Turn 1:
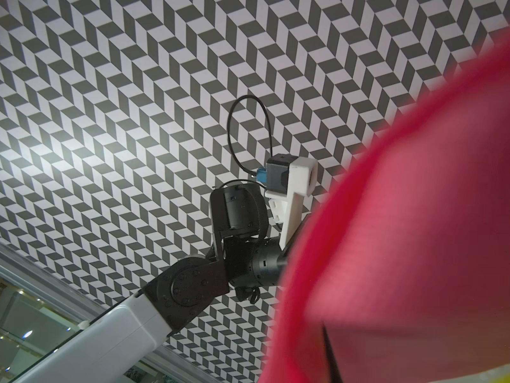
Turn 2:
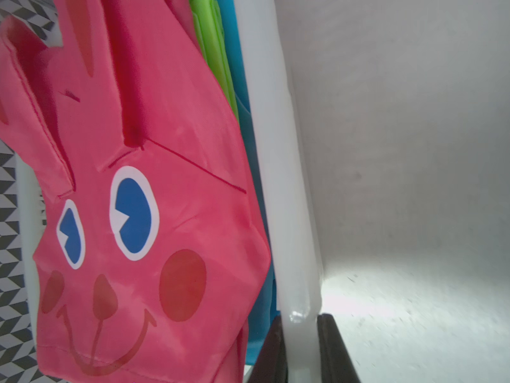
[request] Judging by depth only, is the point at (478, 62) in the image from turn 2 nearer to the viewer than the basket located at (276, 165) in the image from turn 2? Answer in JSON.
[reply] {"answer": false}
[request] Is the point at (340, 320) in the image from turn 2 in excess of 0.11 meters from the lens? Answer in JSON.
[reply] {"answer": true}
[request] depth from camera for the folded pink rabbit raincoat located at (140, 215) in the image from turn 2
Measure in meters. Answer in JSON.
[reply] {"answer_m": 0.139}
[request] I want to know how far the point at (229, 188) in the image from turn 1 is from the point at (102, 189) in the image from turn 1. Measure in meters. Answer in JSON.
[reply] {"answer_m": 0.364}
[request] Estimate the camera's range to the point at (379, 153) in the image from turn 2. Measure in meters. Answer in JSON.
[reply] {"answer_m": 0.146}
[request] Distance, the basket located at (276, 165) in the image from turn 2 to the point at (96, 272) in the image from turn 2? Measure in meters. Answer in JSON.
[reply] {"answer_m": 0.167}
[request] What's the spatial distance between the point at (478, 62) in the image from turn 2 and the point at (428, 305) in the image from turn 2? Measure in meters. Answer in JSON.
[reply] {"answer_m": 0.145}
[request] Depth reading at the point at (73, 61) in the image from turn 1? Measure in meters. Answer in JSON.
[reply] {"answer_m": 0.412}
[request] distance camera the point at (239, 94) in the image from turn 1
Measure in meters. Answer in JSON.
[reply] {"answer_m": 0.385}
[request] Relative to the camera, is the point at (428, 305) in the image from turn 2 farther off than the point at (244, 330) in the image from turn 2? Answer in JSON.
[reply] {"answer": true}
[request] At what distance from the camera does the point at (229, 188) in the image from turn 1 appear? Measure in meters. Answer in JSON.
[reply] {"answer_m": 0.282}
